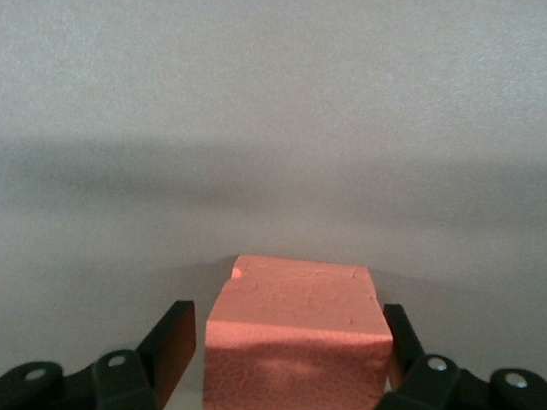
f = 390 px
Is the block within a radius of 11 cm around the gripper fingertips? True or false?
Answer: True.
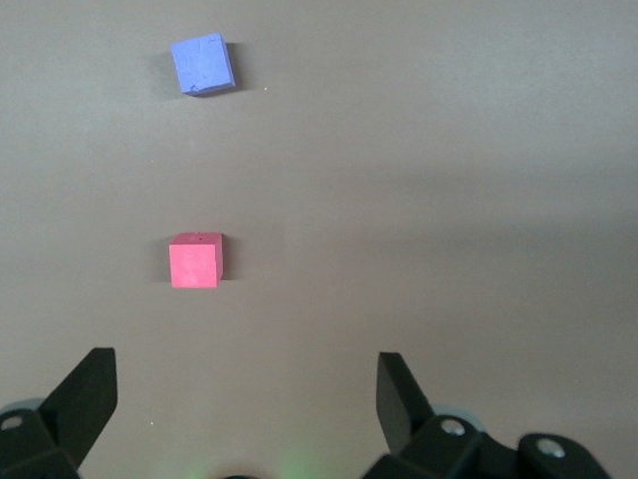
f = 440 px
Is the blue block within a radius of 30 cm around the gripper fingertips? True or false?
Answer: False.
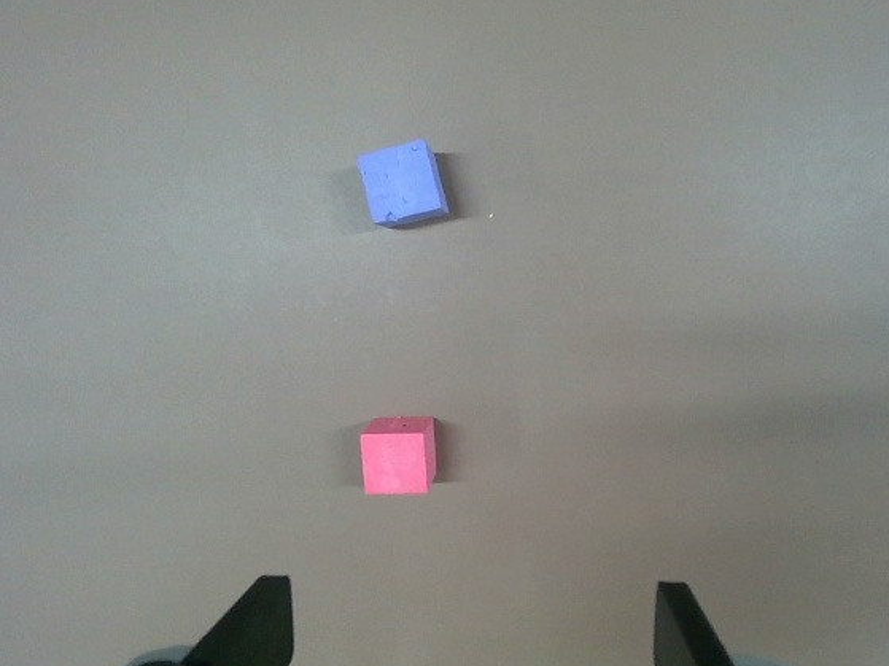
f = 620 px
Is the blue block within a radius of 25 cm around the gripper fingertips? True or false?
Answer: False.
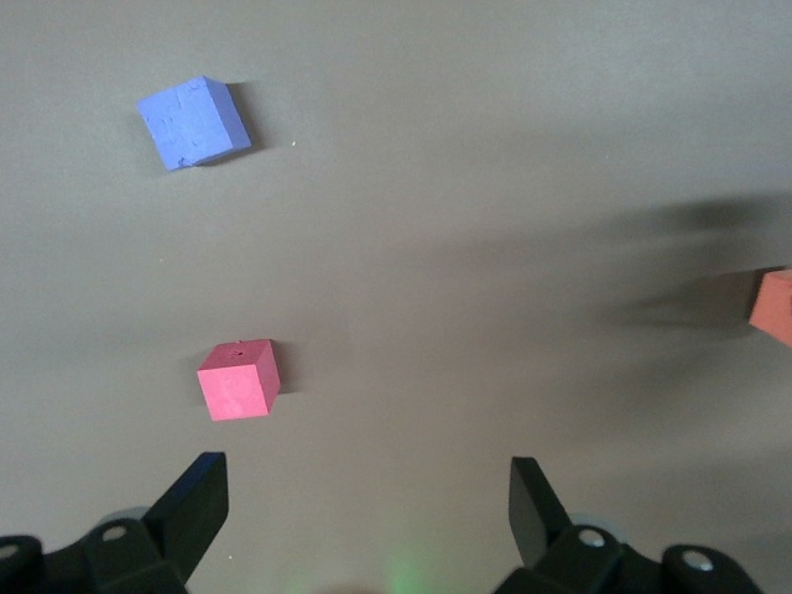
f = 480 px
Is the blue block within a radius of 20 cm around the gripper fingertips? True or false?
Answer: False.
